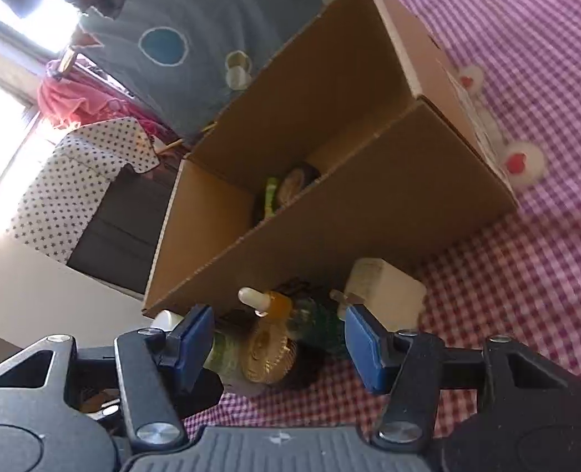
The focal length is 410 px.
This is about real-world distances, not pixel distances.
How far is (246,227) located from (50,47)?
2.005 meters

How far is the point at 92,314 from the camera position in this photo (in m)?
1.017

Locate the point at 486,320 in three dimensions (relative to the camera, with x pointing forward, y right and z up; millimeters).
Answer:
(212, 110, -48)

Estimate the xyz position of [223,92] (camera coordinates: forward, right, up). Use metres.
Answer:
(1.724, -0.289, 0.623)

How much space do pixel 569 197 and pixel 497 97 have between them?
112 mm

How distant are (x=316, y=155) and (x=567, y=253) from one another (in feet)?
0.985

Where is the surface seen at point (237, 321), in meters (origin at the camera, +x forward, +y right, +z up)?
(0.340, -0.044, -0.071)

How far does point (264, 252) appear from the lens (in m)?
0.256

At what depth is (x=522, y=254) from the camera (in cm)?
20.9

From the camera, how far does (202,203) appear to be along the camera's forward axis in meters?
0.457

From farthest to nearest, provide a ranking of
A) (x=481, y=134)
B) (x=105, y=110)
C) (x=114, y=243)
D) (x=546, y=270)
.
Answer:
(x=105, y=110) → (x=114, y=243) → (x=481, y=134) → (x=546, y=270)

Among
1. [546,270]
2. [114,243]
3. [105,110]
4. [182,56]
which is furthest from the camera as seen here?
[105,110]

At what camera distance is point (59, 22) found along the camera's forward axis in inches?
64.84

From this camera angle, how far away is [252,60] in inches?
62.98

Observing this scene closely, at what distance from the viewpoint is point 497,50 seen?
286mm

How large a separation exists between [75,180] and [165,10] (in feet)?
2.557

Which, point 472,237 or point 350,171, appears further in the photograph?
point 472,237

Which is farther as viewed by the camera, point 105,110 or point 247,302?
point 105,110

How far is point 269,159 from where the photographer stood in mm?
465

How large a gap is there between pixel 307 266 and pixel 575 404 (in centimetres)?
21.4

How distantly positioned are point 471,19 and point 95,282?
1079 millimetres

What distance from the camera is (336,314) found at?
272 mm
